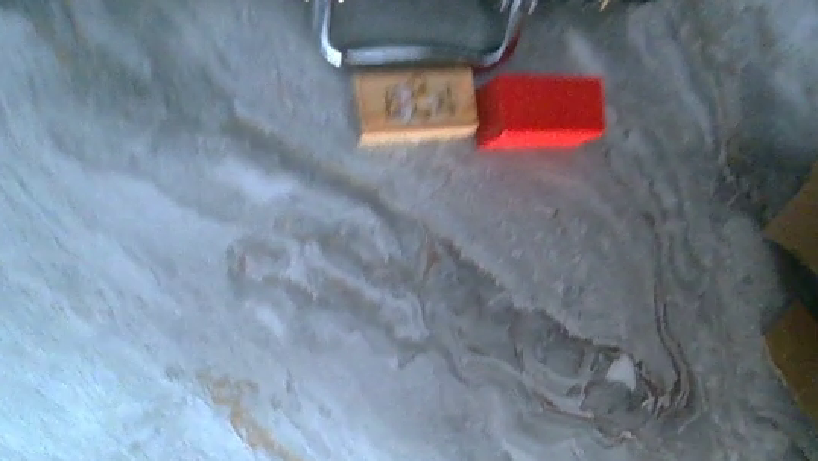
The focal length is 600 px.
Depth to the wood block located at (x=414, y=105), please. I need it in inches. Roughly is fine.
11 inches

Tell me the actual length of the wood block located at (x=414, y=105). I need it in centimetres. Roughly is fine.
6 centimetres

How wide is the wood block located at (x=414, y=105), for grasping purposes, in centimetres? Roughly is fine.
3 centimetres

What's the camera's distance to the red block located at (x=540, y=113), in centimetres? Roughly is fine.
29 centimetres

